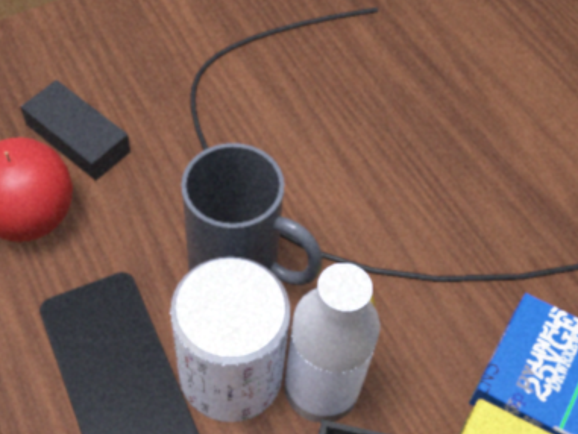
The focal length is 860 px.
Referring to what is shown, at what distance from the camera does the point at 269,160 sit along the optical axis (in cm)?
59.0

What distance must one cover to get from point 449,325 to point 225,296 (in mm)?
202

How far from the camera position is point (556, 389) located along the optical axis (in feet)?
1.975

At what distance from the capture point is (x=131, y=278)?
65.1 centimetres

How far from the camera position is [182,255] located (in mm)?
674

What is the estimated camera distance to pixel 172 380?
23.99 inches

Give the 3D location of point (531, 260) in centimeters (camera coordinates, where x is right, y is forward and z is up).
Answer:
(18.5, 69.1, -3.3)

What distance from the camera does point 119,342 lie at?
62.2cm

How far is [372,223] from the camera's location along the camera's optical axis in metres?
0.701

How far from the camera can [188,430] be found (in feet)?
1.937

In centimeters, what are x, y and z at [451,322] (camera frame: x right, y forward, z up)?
(11.9, 65.8, -7.8)

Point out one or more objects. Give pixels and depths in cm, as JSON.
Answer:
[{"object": "mug", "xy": [241, 198], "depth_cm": 64.6}, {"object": "can", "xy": [229, 337], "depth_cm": 51.9}, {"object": "box", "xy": [548, 369], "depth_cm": 60.9}]
